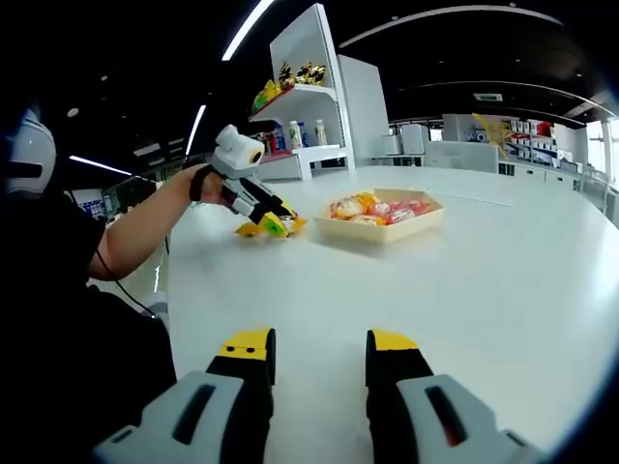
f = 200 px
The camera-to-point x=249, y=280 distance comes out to 22.5cm.
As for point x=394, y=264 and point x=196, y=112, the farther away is point x=196, y=112.
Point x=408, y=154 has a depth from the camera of 225.8cm.
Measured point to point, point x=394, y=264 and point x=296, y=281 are 10.8cm apart.
